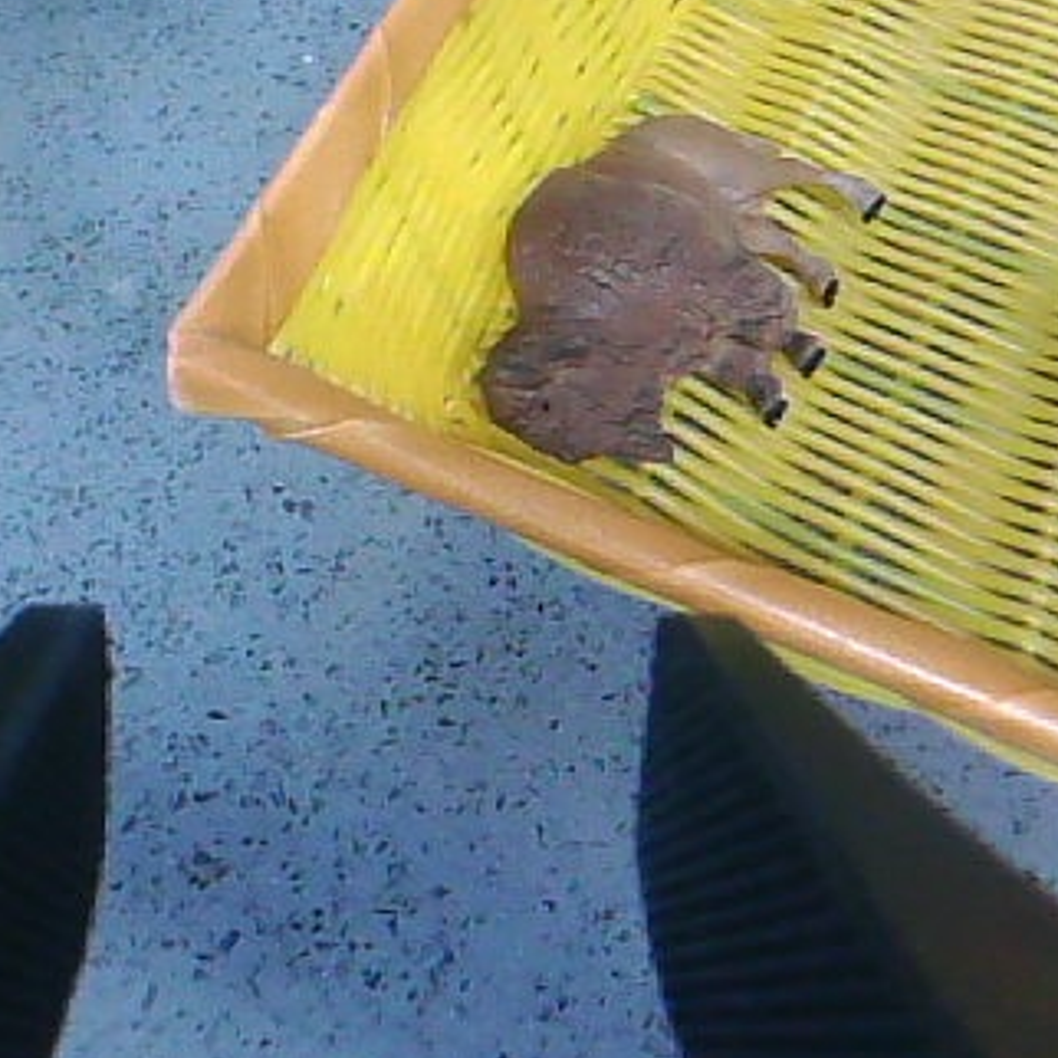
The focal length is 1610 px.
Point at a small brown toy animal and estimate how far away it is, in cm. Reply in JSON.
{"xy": [642, 251], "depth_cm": 29.1}
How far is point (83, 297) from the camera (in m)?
0.340
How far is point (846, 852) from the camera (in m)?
0.081
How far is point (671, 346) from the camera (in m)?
0.289
